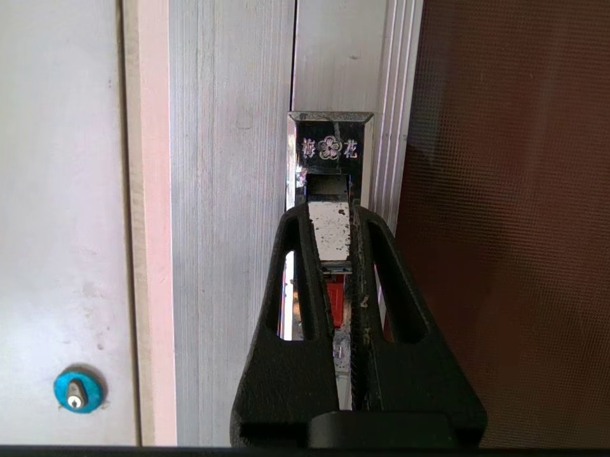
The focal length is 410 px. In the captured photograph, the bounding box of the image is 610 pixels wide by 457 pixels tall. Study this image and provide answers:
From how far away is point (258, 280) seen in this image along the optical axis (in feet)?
0.520

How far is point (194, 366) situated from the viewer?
17.0cm

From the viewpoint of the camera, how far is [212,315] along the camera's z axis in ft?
0.537

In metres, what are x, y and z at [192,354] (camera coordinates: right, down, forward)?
(-0.046, 0.052, 0.168)

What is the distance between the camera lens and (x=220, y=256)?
0.520 feet

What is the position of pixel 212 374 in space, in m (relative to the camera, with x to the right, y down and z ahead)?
(-0.038, 0.061, 0.170)

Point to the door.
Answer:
(549,222)

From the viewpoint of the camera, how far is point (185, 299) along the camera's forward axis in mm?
163

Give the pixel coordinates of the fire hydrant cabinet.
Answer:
(16, 212)

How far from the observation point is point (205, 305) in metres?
0.163

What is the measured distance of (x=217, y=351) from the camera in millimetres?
167

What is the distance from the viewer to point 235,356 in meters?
0.167
